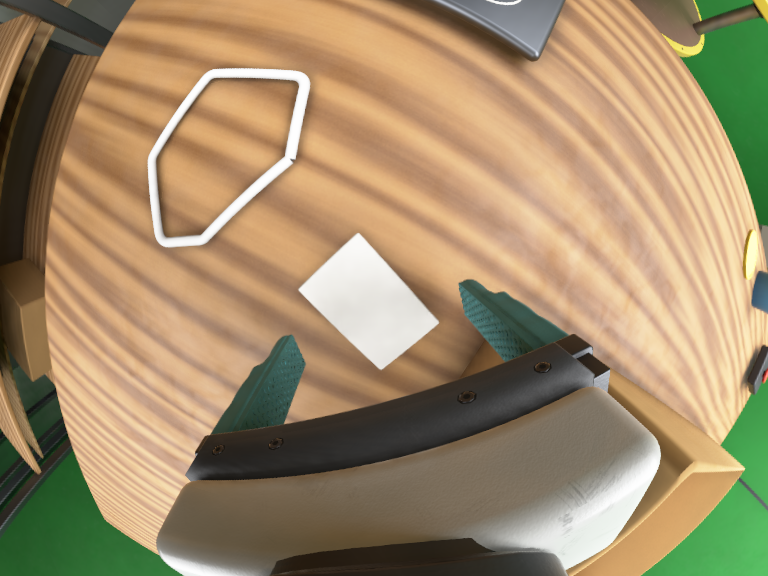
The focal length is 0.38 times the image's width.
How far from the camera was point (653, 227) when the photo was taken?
0.675ft

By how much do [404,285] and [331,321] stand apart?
2.34 inches

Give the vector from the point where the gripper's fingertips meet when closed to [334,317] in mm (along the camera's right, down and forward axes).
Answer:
(-33, -3, 26)

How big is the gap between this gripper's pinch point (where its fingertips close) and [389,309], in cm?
2.8

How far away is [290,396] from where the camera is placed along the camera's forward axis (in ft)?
0.48

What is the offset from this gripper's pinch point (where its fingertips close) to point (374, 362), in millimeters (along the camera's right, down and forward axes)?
(-4, 34, 37)

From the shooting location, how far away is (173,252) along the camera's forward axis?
7.59 inches

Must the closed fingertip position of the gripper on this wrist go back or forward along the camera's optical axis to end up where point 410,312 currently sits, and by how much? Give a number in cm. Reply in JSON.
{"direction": "forward", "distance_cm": 2.7}

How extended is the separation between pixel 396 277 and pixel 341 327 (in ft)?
0.18

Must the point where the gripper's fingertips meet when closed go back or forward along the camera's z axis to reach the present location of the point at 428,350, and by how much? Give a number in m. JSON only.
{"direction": "forward", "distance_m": 0.040}

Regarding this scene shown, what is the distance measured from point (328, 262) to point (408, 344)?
85 millimetres

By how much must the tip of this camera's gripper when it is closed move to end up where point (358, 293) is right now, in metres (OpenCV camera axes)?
(-0.015, -0.020, 0.022)

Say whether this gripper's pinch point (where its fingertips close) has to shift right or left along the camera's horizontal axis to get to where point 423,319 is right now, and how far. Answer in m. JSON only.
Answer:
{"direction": "right", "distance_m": 0.032}

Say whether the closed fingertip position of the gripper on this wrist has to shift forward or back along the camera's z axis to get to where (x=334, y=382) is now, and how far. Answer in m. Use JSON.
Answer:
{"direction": "forward", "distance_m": 0.043}

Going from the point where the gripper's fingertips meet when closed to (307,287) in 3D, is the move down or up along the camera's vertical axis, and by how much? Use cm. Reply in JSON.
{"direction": "up", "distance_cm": 2.4}

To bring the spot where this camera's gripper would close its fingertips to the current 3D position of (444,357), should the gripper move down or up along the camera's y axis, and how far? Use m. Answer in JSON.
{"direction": "down", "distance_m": 0.032}

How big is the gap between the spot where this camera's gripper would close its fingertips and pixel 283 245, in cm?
8.8

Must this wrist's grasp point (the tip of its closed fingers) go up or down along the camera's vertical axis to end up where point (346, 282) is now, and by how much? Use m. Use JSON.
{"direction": "up", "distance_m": 0.028}

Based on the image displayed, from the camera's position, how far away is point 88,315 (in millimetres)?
201

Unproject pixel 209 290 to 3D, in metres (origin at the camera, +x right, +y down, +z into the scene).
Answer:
(-0.138, 0.002, 0.203)
